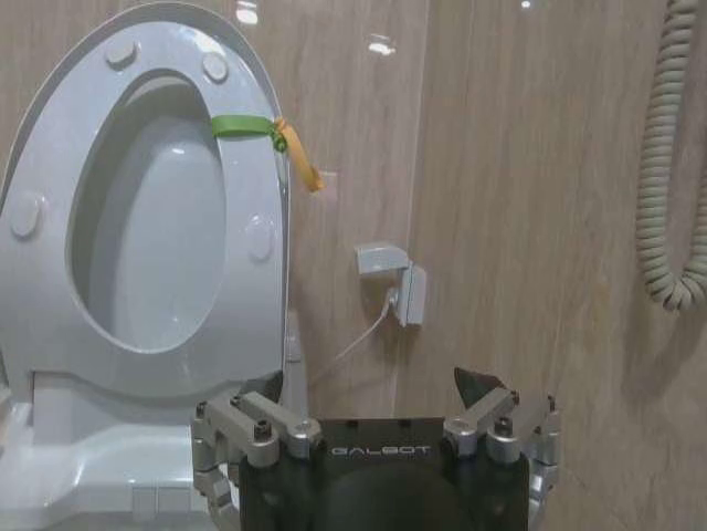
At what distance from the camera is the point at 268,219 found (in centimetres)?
45.5

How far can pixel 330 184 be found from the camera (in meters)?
0.793

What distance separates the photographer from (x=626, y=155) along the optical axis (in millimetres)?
304

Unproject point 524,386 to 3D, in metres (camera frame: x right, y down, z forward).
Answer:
(0.191, 0.097, 0.409)

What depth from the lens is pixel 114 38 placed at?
50.3cm

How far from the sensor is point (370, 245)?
78.5 centimetres

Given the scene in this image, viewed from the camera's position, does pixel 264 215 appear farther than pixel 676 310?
Yes

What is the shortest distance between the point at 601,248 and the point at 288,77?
665 mm

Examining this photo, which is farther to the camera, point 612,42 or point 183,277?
point 183,277

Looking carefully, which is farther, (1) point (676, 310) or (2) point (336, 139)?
(2) point (336, 139)

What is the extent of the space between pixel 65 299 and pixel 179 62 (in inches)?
10.93

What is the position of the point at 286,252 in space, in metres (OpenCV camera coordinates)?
(-0.090, -0.019, 0.459)

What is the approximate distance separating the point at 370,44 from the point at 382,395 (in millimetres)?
585

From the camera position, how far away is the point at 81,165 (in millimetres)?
468

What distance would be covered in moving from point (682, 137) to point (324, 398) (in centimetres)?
66.7

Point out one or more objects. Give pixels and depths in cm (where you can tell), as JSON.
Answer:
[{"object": "lid", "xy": [144, 211], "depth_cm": 53.4}, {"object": "wall socket", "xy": [409, 293], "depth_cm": 74.6}, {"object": "coiled cord", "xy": [668, 166]}]

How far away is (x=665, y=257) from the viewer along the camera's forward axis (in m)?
0.244

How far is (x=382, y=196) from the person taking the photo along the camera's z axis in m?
0.803
